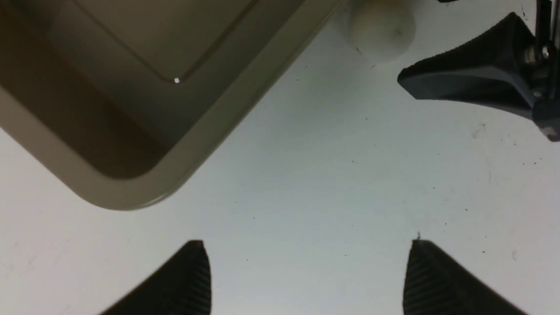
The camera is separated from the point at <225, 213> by 29.2 cm.
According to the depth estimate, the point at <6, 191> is 29.6 cm from the camera.
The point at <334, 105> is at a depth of 30.1 cm.
